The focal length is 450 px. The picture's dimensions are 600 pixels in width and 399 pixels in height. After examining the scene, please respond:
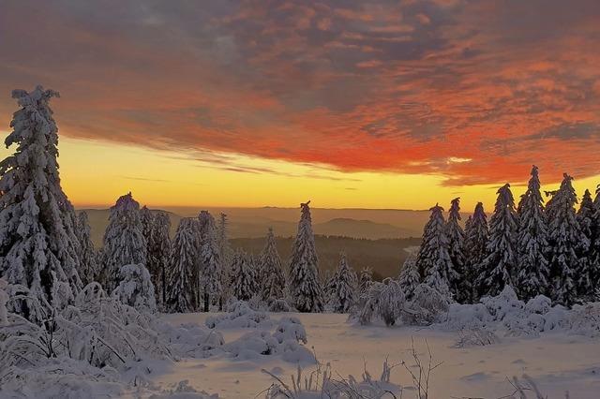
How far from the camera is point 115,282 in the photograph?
33156 millimetres

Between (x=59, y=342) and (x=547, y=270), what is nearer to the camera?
(x=59, y=342)

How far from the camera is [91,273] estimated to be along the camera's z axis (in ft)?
123

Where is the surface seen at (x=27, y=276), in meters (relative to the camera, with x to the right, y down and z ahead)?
(-9.69, 2.75, 15.98)

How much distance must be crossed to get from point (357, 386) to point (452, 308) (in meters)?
12.6

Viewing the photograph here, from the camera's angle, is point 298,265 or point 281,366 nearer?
point 281,366

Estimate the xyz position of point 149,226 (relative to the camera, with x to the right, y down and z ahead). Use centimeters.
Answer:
(-1412, 251, 4216)

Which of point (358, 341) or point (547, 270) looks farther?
point (547, 270)

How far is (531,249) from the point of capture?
3381cm

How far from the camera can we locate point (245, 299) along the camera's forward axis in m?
53.4

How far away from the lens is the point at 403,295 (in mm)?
18438

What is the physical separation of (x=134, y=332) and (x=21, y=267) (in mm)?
8931

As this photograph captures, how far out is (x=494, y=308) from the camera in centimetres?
1598

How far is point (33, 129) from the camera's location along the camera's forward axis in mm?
16109

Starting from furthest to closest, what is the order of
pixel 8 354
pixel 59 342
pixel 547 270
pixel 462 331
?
pixel 547 270
pixel 462 331
pixel 59 342
pixel 8 354

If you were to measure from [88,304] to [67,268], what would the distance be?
30.0 feet

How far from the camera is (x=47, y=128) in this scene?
15984 mm

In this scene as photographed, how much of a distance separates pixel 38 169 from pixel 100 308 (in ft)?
33.4

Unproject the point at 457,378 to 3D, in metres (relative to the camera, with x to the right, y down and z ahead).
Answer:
(2.51, 2.87, 7.19)

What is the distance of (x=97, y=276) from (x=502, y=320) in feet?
123

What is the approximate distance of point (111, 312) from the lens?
28.2 feet

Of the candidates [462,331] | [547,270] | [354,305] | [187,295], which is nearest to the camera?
[462,331]

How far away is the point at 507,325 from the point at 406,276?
732 inches
